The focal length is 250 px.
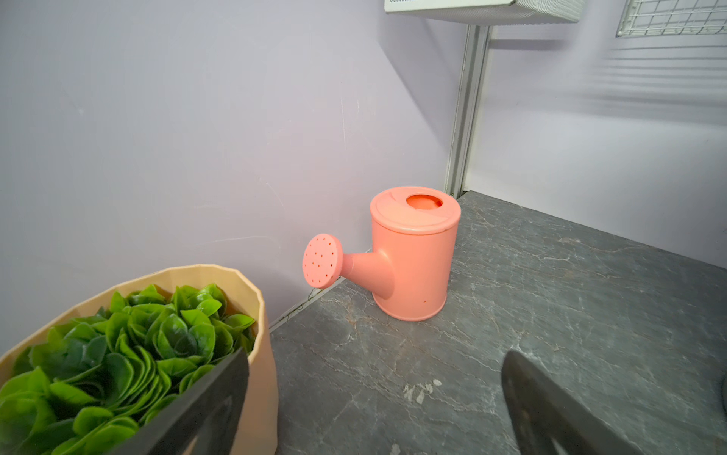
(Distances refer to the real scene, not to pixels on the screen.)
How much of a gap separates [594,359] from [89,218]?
1.513 ft

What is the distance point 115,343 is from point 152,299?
0.040 meters

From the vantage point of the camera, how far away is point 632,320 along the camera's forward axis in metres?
0.290

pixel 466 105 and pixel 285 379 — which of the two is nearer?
pixel 285 379

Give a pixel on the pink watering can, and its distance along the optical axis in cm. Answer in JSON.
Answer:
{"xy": [413, 256], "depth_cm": 24.9}

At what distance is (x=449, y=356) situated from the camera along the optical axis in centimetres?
26.0

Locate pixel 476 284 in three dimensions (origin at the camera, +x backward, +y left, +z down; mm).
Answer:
(-340, -145, 75)

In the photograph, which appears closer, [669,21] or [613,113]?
[669,21]

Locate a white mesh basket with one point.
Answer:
[484, 10]

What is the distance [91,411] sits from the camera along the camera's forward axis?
4.53 inches

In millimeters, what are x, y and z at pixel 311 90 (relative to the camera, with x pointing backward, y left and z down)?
(-293, 63, -143)

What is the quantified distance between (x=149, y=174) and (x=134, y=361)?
0.143m

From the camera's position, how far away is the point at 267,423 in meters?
0.180

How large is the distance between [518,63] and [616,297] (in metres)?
0.386

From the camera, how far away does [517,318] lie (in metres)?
0.295

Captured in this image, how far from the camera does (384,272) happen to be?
0.260 meters

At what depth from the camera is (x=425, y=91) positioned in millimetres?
443

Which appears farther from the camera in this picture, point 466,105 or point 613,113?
point 466,105

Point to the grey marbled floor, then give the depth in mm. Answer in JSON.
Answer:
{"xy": [550, 314], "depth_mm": 299}

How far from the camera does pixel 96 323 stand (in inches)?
5.55

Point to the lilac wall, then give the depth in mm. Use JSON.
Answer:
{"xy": [195, 138], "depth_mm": 227}

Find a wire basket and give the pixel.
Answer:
(668, 18)
